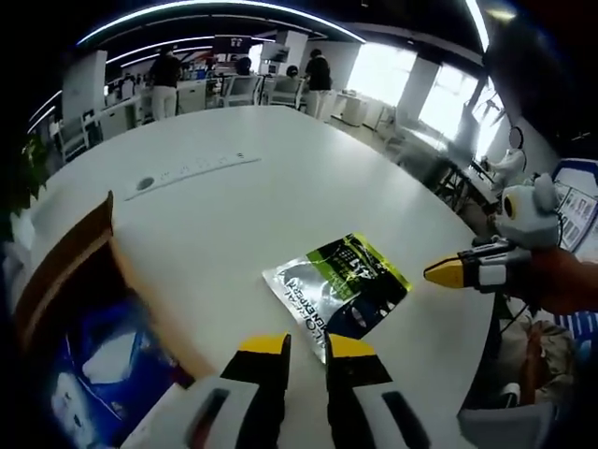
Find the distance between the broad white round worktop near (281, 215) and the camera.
11.4 inches
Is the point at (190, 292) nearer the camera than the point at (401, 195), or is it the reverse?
the point at (190, 292)
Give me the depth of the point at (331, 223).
11.8 inches
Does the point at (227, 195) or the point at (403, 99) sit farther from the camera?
the point at (403, 99)
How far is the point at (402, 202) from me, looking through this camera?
16.2 inches
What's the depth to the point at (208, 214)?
10.1 inches
